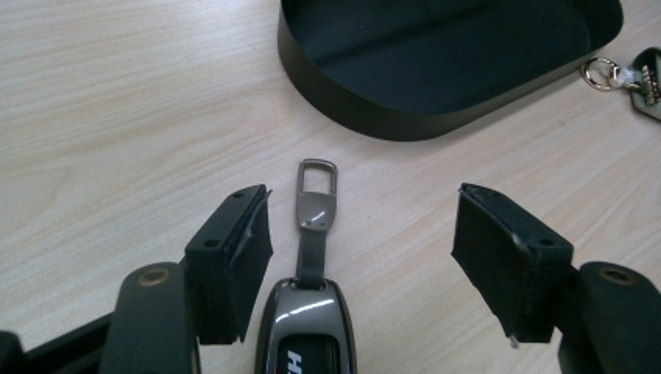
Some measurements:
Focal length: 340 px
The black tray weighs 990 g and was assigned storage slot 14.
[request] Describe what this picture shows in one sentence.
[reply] A gripper's two black jaws are open over a light wood-grain table, with a dark key fob on a clip between them, a black tray behind and another item with a metal ring at the right edge.
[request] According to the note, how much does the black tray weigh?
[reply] 990 g
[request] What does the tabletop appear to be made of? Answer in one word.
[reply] Wood
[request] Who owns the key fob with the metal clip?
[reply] The photo doesn't show who owns it, so I can't tell.
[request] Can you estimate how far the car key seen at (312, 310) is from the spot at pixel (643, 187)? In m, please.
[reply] Best guess: 0.251 m.
